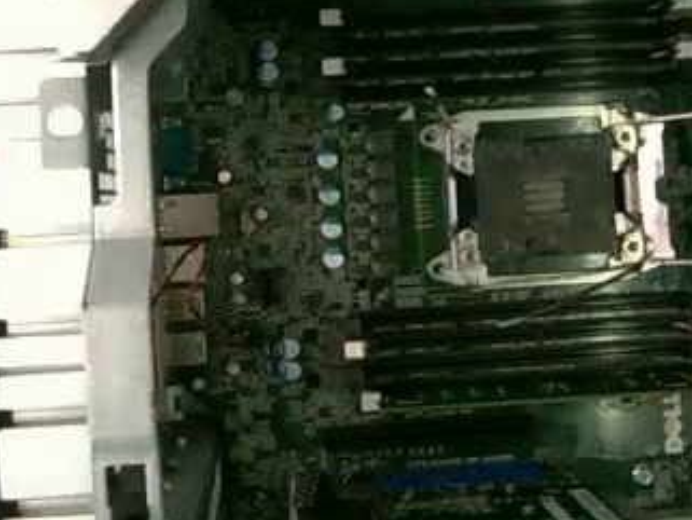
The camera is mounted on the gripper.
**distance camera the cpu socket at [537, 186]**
Estimated at 368 mm.

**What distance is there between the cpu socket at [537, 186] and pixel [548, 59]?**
Best guess: 54 mm.

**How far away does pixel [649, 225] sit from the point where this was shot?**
The camera is 367 mm from pixel [649, 225].

